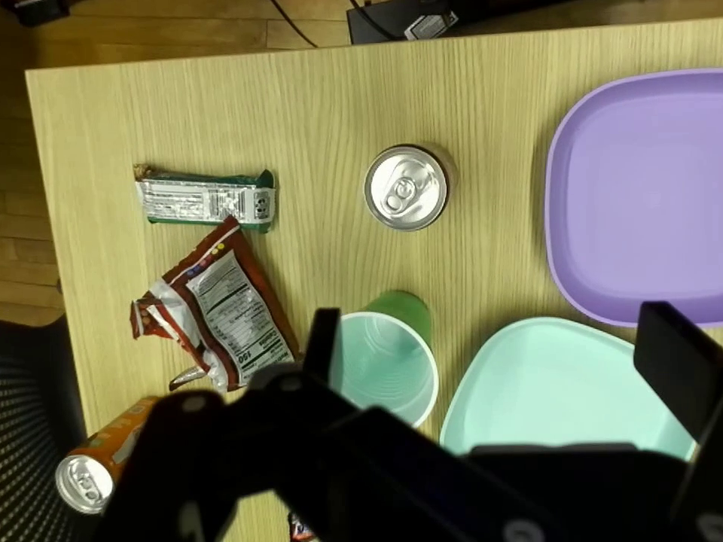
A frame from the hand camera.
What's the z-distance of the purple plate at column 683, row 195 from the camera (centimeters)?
about 40.7 cm
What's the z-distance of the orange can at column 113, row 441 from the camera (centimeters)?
about 48.1 cm
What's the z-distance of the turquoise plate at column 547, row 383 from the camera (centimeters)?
about 46.3 cm
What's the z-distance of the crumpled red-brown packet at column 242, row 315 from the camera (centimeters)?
about 46.6 cm
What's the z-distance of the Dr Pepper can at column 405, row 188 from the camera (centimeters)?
about 35.2 cm
